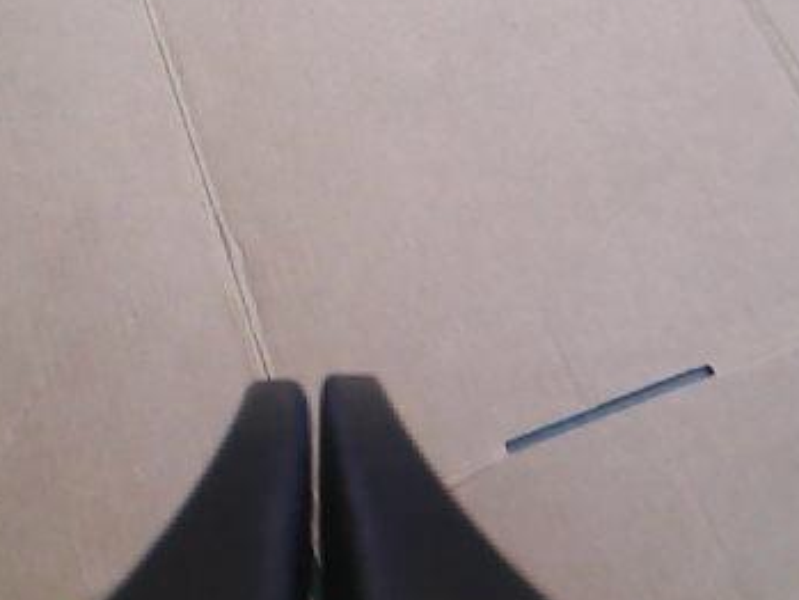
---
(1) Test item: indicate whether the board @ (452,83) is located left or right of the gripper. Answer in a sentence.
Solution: To grasp the board @ (452,83), the jaws have to slide right.
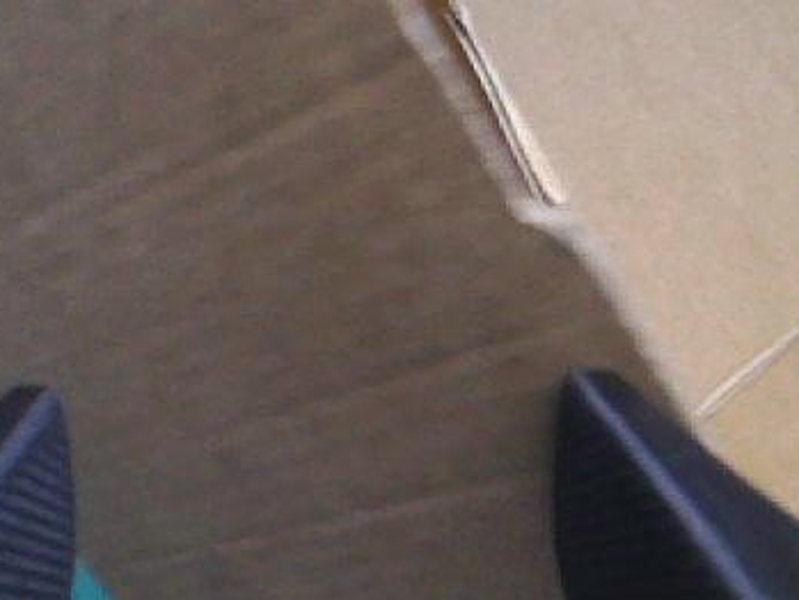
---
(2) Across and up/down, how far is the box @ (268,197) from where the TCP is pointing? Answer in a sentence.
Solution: The alignment correction needed for the box @ (268,197) in the gripper frame is 0.5 cm to the left and 2.5 cm up.
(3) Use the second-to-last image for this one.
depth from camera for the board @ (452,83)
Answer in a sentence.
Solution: The estimated depth of the board @ (452,83) from the camera is 35.0 cm.
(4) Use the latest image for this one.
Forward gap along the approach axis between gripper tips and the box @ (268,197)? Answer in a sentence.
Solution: The forward offset of the box @ (268,197) from the gripper's fingertips along the tool axis is 1.2 cm.
